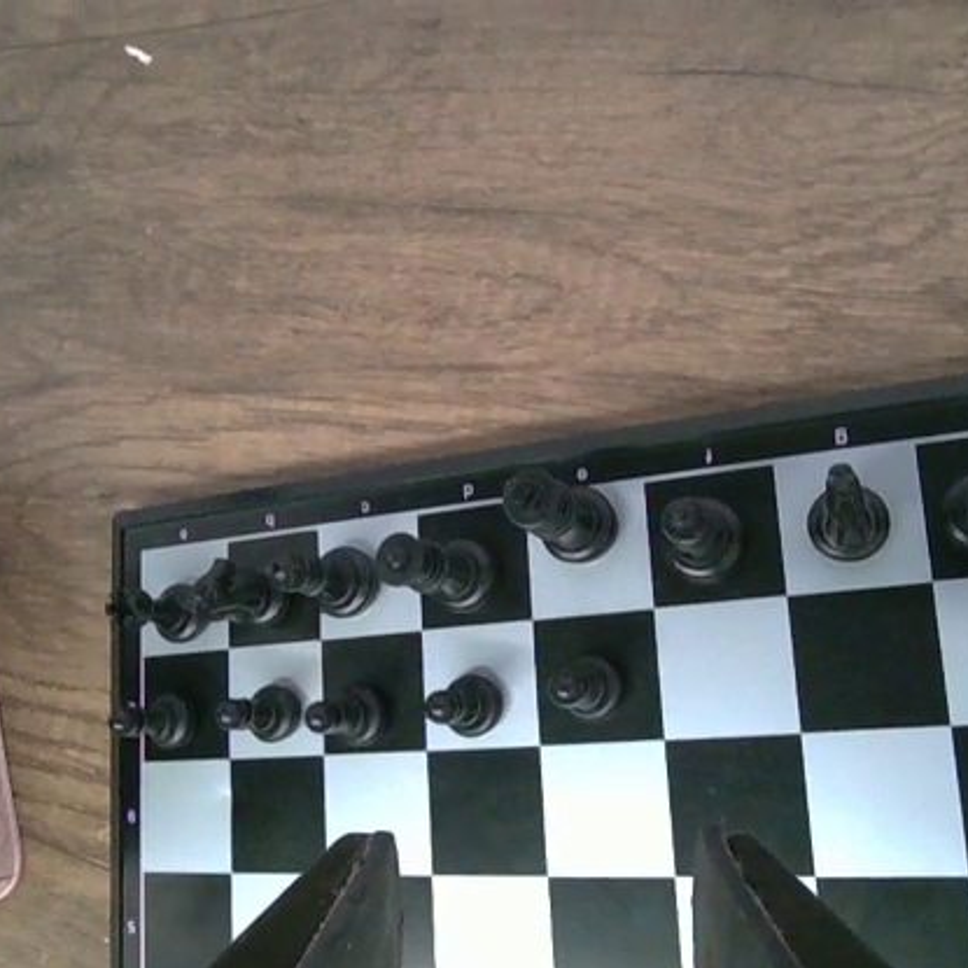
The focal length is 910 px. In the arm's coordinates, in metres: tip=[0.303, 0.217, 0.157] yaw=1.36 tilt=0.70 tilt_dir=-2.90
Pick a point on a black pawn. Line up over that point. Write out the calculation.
Black pawn: pixel (470, 705)
Spot straight below the gripper: (730, 800)
Error right in the image ~ -0.062 m
Error up in the image ~ 0.022 m
Image right, in the arm's axes = (cos(yaw), sin(yaw)) = (cos(1.36), sin(1.36)) = (0.209, 0.978)
Image up, in the arm's axes = (-sin(yaw), cos(yaw)) = (-0.978, 0.209)
Move = error right * image right + error up * image up = -0.062 * (0.209, 0.978) + 0.022 * (-0.978, 0.209) = (-0.034, -0.056) m
Target = tip + move = (0.303, 0.217) + (-0.034, -0.056) = (0.269, 0.161) m
Distance to move = sqrt((-0.034)**2 + (-0.056)**2) = 0.066 m
Lined up to begin with (within 0.02 m)? 0.066 >= 0.02, so no
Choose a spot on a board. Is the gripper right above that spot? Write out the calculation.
Board: pixel (957, 733)
Spot straight below the gripper: (730, 800)
Error right in the image ~ 0.049 m
Error up in the image ~ 0.016 m
Image right, in the arm's axes = (cos(yaw), sin(yaw)) = (cos(1.36), sin(1.36)) = (0.209, 0.978)
Image up, in the arm's axes = (-sin(yaw), cos(yaw)) = (-0.978, 0.209)
Move = error right * image right + error up * image up = 0.049 * (0.209, 0.978) + 0.016 * (-0.978, 0.209) = (-0.005, 0.051) m
Target = tip + move = (0.303, 0.217) + (-0.005, 0.051) = (0.298, 0.268) m
Distance to move = sqrt((-0.005)**2 + 0.051**2) = 0.051 m
Lined up (within 0.02 m)? 0.051 >= 0.02, so no
